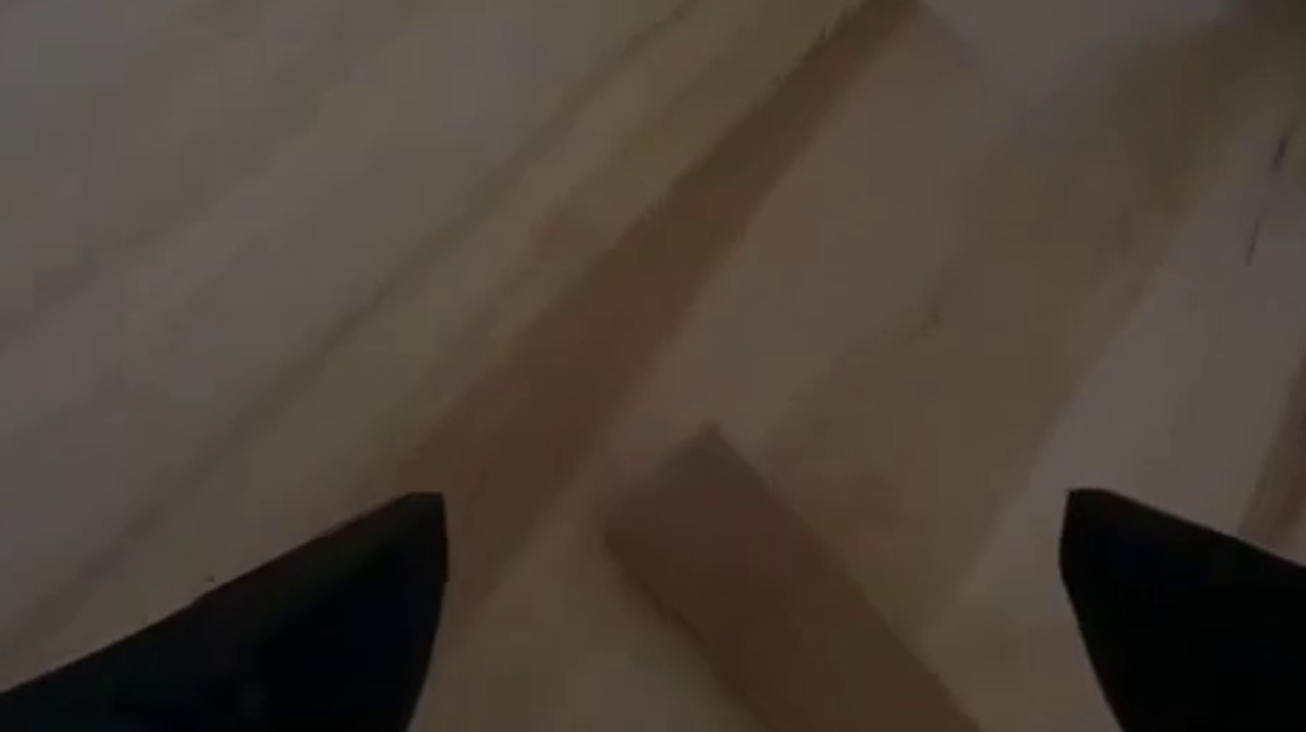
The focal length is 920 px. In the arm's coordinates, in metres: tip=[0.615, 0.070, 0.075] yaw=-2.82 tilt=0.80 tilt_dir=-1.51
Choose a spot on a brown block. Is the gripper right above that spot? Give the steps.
Brown block: pixel (713, 546)
Where the gripper would land: (654, 611)
Error right in the image ≈ 0.010 m
Error up in the image ≈ 0.011 m
Image right, in the arm's axes = (cos(yaw), sin(yaw)) = (cos(-2.82), sin(-2.82)) = (-0.949, -0.316)
Image up, in the arm's axes = (-sin(yaw), cos(yaw)) = (0.316, -0.949)
Move = error right * image right + error up * image up = 0.010 * (-0.949, -0.316) + 0.011 * (0.316, -0.949) = (-0.006, -0.014) m
Target = tip + move = (0.615, 0.070) + (-0.006, -0.014) = (0.609, 0.056) m
Length of the move = sqrt((-0.006)^2 + (-0.014)^2) = 0.015 m
Lined up (within 0.02 m)? 0.015 < 0.02, so yes
